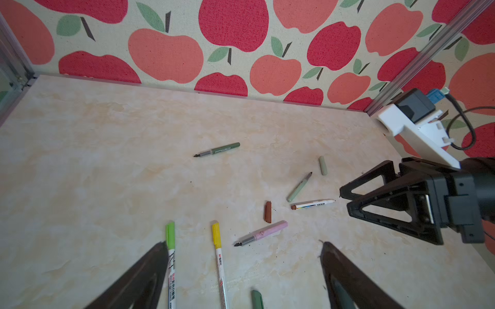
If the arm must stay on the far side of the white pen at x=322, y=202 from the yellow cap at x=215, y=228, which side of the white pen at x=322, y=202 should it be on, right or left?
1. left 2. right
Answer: 2.
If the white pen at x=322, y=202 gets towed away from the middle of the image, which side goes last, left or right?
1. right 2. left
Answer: 2.
